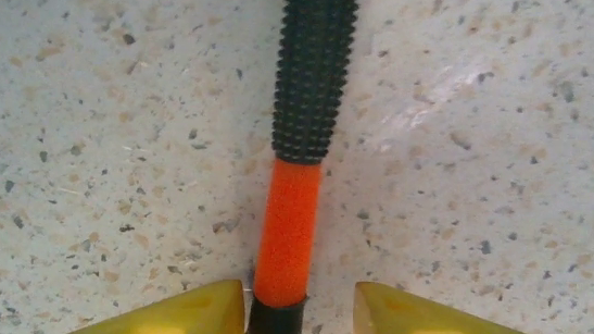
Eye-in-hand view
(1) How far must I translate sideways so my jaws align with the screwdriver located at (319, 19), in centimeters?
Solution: Right by 0.3 centimetres
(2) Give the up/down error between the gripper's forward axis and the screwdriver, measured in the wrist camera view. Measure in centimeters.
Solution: Up by 5.9 centimetres
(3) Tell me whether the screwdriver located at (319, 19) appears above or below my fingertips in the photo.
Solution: Above
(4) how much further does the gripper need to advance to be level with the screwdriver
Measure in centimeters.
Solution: About 1.0 centimetres
